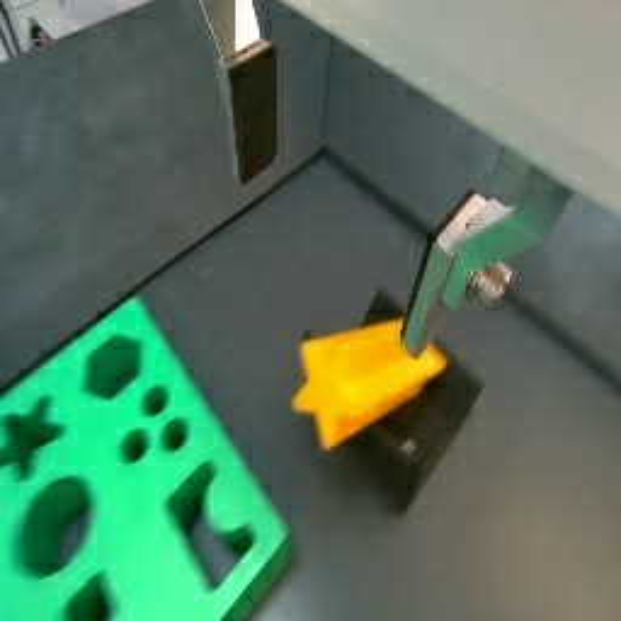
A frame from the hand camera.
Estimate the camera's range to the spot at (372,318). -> 0.390 metres.
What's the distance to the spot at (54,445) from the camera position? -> 0.300 metres.
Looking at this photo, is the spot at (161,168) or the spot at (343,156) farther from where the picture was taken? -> The spot at (343,156).
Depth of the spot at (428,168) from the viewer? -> 0.472 metres.
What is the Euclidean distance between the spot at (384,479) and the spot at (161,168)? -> 0.356 metres.
